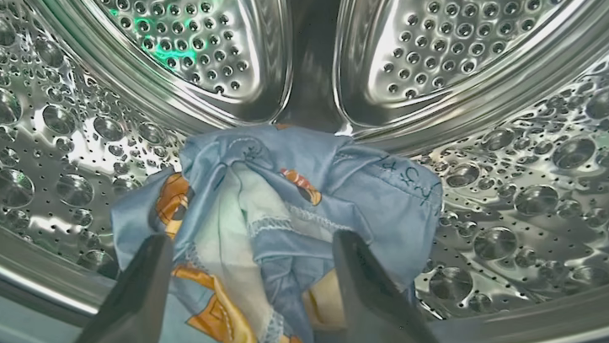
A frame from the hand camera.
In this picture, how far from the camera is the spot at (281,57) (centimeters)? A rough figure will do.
approx. 35 cm
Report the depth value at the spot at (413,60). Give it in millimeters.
approx. 343 mm
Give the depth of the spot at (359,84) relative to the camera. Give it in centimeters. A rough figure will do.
approx. 36 cm
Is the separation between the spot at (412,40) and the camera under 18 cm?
nope
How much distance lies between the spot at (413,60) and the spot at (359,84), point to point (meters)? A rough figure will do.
approx. 0.05 m
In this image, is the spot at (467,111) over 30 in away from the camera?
nope
